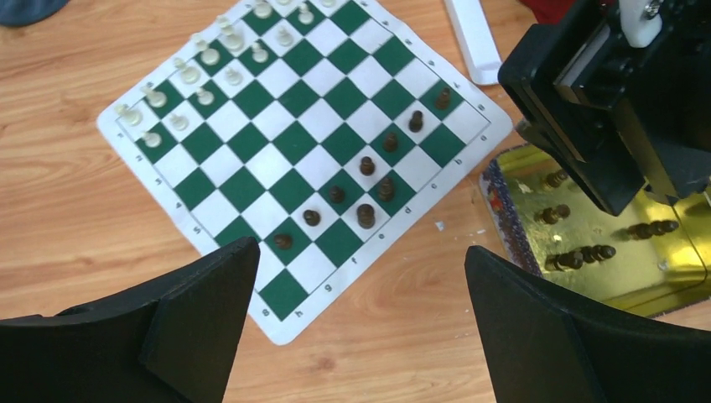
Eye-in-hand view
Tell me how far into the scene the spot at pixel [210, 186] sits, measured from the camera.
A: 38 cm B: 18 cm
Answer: A
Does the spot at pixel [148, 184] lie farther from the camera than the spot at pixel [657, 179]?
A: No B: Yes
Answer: B
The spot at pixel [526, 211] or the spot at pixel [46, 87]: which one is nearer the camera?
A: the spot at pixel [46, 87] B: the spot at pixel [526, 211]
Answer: B
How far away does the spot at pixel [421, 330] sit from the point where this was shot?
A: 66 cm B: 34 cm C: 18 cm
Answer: B
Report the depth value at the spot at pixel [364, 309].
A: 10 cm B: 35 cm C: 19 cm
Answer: B
